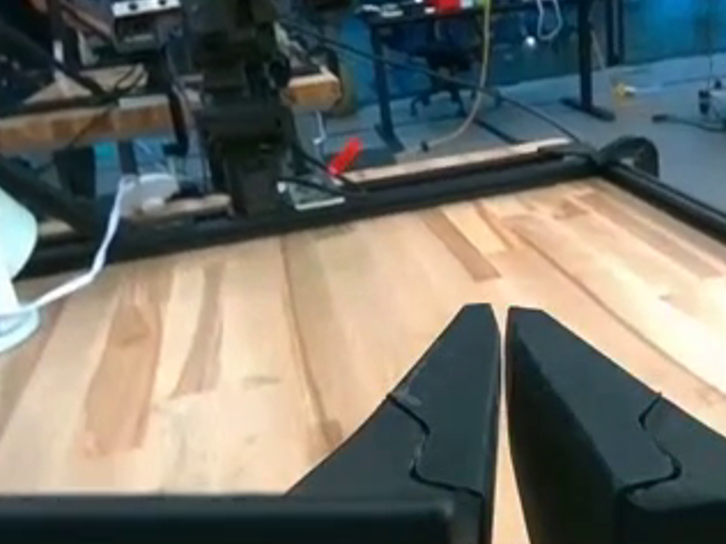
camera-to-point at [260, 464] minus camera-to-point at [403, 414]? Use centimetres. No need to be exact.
That's about 34 centimeters.
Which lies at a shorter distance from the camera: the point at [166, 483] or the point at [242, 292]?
Looks like the point at [166, 483].
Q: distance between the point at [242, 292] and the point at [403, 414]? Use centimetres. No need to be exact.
Just about 58 centimeters.
